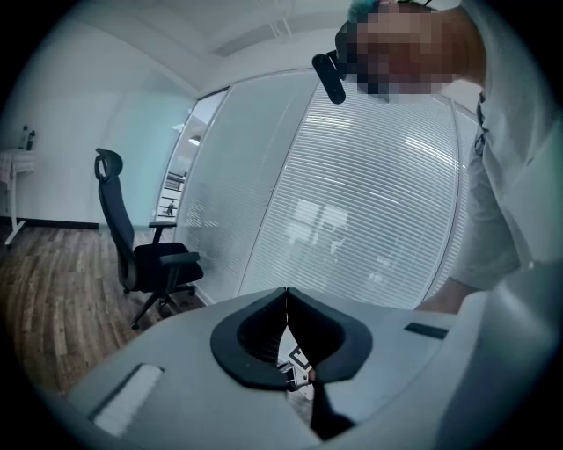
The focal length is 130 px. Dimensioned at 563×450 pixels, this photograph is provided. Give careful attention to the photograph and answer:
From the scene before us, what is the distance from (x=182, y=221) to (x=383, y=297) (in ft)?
6.14

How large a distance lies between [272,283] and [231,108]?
1.73 m

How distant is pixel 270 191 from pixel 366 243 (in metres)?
0.66

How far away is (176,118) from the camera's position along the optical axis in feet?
4.75

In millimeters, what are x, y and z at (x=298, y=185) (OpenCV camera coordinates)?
(96, -231, 793)

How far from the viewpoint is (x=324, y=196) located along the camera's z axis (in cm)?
72.9

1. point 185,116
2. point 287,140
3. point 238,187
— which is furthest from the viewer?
point 185,116

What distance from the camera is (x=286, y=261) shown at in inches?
31.31

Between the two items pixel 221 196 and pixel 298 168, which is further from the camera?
pixel 221 196

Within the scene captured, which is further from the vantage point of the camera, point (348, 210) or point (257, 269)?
point (257, 269)

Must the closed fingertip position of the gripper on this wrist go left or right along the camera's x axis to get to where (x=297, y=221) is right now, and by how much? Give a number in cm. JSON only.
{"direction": "right", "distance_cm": 8.0}

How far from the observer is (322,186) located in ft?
2.41

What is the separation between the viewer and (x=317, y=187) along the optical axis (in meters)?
0.75

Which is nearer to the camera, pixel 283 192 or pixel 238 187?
pixel 283 192

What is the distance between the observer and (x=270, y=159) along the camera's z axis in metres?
0.89

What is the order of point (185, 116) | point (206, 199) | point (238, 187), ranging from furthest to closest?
point (185, 116)
point (206, 199)
point (238, 187)

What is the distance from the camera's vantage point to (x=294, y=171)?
80.9 cm

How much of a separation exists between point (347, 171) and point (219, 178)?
3.301ft

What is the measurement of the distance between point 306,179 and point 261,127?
63.1 cm

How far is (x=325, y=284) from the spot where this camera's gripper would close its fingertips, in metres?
0.69

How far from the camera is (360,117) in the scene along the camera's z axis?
648 millimetres

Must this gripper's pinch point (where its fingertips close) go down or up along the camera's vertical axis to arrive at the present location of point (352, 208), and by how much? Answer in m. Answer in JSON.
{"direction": "up", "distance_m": 0.133}

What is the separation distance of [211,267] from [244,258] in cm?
40.5

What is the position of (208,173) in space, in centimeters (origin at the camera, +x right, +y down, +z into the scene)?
(-72.5, -48.5, 114.7)

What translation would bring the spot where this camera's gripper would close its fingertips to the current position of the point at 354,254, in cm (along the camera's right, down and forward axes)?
(37.3, 11.1, 53.6)

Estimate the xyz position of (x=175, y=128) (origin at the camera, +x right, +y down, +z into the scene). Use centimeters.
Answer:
(-174.2, -154.2, 152.9)

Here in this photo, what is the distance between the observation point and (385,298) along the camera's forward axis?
1.819 ft
